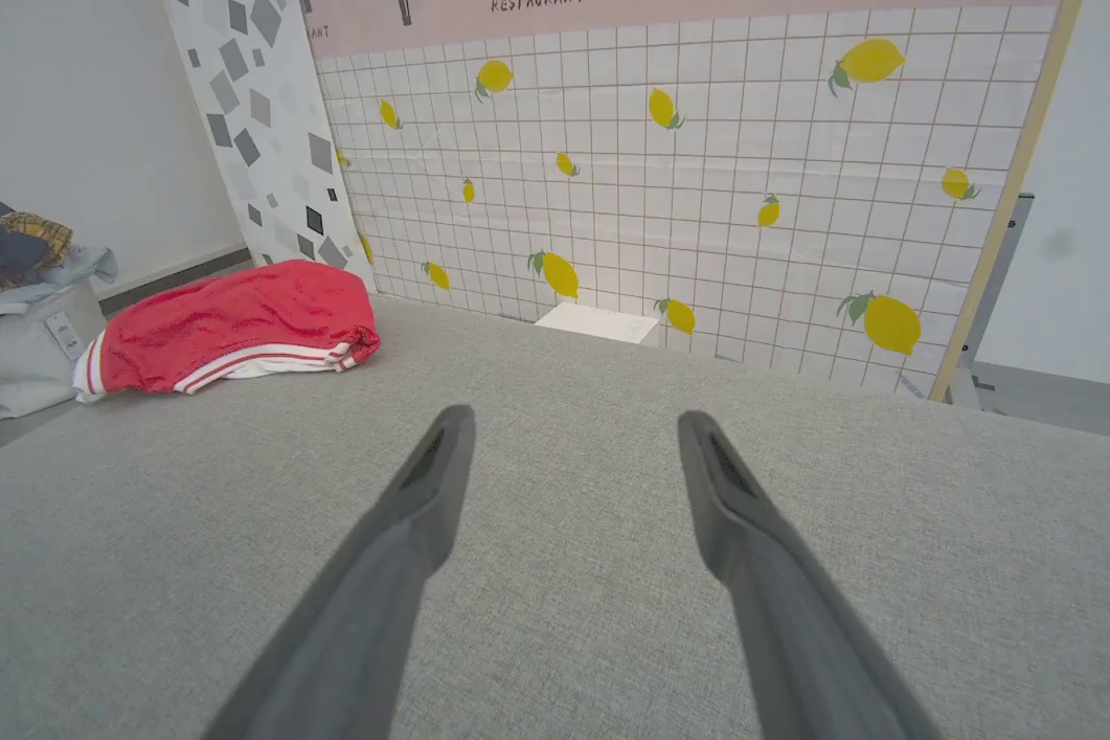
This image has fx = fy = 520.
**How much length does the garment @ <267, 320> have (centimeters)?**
23.2 cm

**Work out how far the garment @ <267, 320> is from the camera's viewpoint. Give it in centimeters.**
46.6 cm

